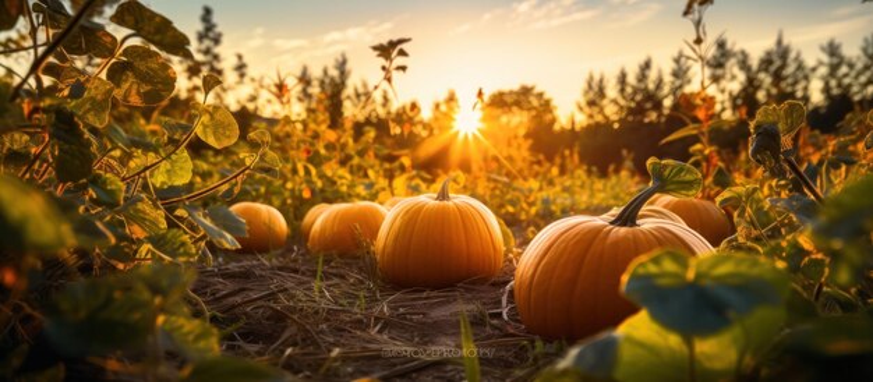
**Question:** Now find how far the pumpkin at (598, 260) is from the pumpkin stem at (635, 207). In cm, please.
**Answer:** 14.5

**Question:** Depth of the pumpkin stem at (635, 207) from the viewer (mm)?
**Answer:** 1312

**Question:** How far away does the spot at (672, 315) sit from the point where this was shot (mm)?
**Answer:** 715

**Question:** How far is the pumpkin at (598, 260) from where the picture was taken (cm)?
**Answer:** 122.8

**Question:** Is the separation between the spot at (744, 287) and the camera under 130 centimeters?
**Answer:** Yes.

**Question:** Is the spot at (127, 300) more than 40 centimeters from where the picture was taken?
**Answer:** Yes.

